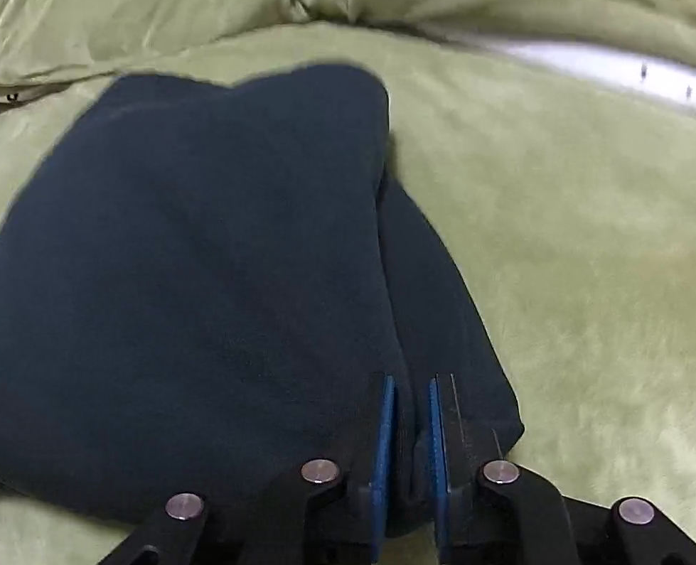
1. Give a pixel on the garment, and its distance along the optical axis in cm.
(191, 275), 17.9 centimeters
